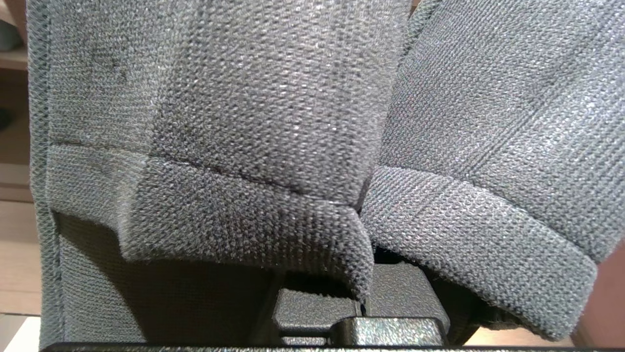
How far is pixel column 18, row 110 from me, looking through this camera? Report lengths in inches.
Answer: 41.6 in
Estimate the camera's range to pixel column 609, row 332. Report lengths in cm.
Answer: 67.2 cm
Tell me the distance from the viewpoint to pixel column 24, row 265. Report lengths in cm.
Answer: 75.8 cm
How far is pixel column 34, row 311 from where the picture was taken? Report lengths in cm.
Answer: 68.1 cm
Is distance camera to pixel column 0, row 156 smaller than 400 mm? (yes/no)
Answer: No
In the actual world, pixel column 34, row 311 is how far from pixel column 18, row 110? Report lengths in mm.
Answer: 748 mm
